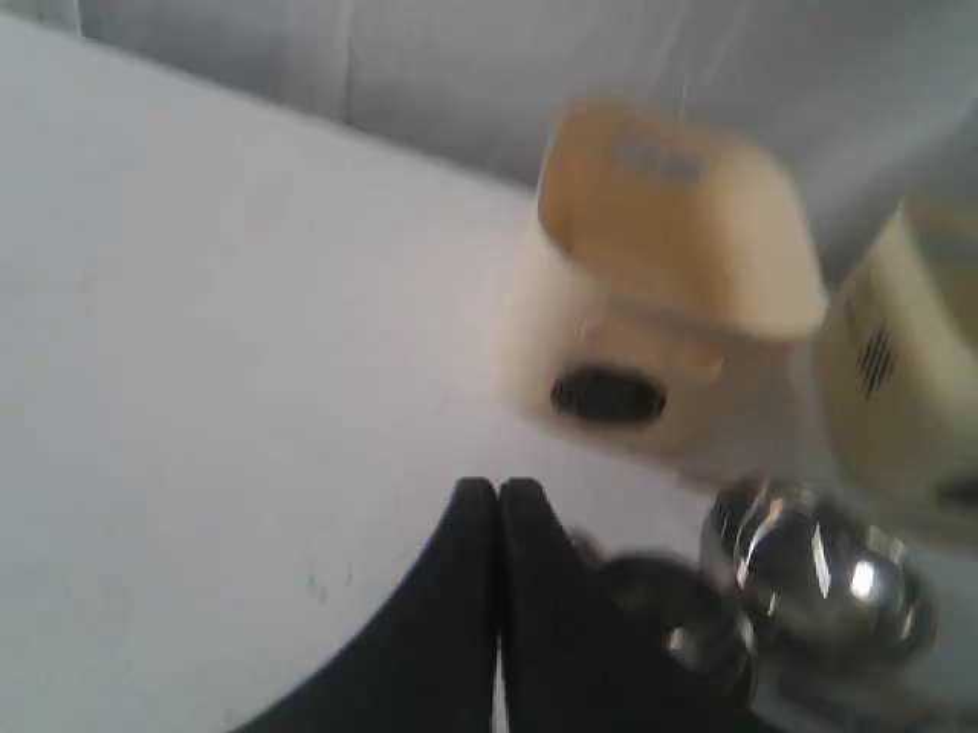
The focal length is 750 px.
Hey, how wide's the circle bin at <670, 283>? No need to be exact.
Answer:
160 mm.
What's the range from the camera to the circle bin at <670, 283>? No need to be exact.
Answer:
644 mm.
